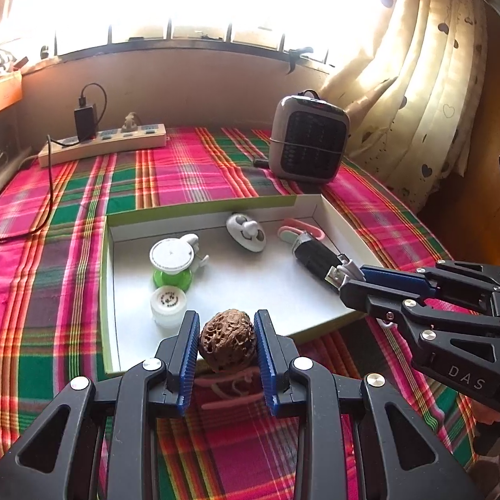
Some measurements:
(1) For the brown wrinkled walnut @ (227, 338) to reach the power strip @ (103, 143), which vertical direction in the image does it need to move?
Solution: up
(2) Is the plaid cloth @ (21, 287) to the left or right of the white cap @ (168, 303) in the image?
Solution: left
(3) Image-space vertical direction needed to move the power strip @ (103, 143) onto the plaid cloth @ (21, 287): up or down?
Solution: down
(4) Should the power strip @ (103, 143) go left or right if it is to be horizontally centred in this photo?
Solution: right
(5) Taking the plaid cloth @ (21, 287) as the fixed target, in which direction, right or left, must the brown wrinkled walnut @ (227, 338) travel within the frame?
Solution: left
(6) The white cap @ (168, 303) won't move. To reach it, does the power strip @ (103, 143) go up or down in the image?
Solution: down
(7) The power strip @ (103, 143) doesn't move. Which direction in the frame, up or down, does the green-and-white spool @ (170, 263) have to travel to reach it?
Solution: up
